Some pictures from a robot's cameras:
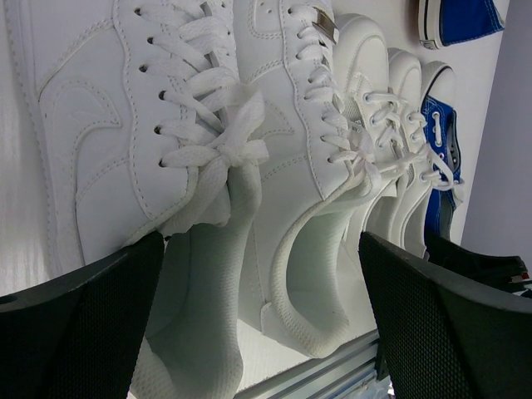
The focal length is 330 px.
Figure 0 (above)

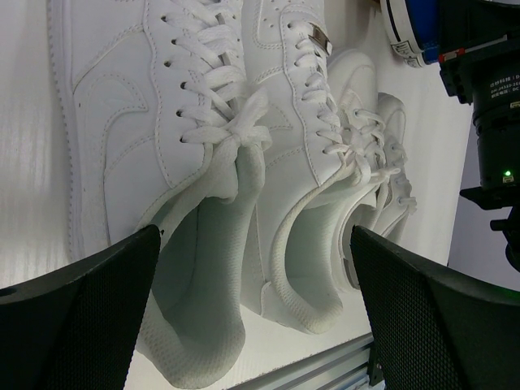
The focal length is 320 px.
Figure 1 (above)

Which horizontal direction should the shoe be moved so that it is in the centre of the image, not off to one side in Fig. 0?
left

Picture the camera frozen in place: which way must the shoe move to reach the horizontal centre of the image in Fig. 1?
right

